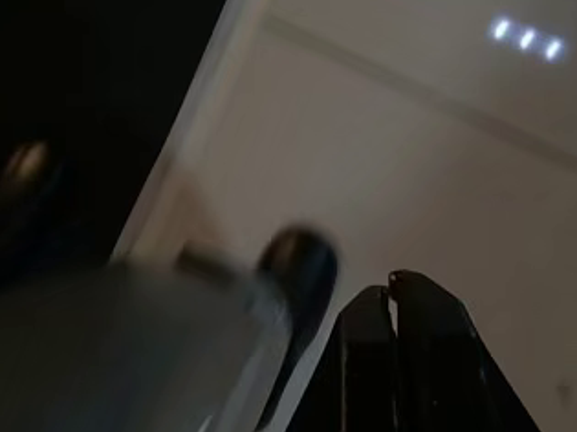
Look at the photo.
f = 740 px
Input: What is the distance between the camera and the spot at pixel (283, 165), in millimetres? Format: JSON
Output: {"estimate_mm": 660}
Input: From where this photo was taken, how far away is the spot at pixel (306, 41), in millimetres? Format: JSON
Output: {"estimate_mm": 651}
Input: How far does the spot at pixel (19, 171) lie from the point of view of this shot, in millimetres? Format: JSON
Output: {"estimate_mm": 670}
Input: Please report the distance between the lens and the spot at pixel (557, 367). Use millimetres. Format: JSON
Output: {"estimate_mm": 641}
